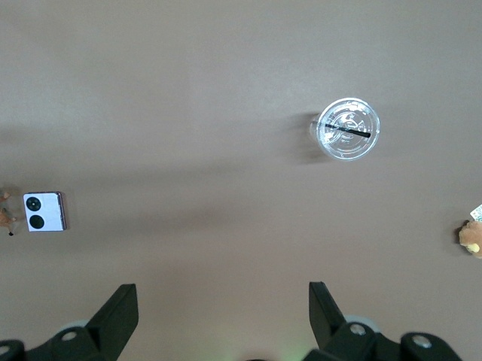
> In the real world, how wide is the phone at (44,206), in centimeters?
It's about 8.0 cm across.
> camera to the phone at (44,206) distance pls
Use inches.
24.1 in from the camera.
